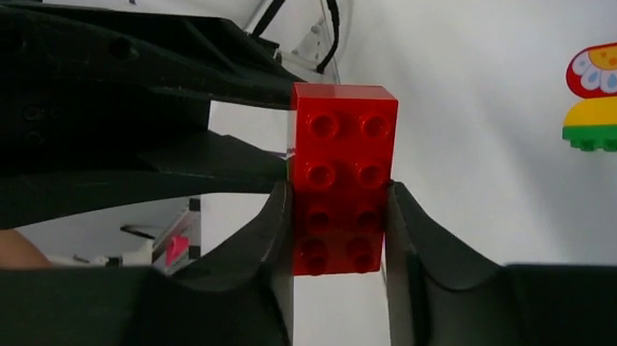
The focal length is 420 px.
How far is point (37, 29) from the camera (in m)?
0.14
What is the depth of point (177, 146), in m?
0.20
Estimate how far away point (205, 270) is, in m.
0.07
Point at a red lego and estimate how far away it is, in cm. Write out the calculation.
Position in the image: (341, 123)
Edge pixels: (337, 272), (345, 86)
Apparent size = sqrt((345 - 337)**2 + (272 - 86)**2) = 186 px
Actual size ~ 6.2 cm
Depth = focal length * actual size / apparent size = 420 * 6.2 / 186 = 14.0 cm
